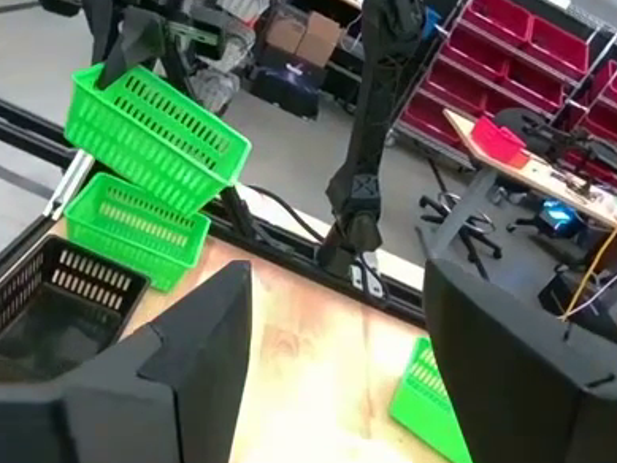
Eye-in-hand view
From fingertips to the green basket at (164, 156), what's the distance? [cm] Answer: 36.1 centimetres
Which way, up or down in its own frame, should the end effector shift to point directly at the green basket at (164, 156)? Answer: down
